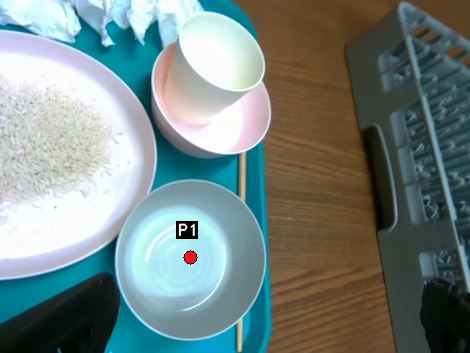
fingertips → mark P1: 8 inches
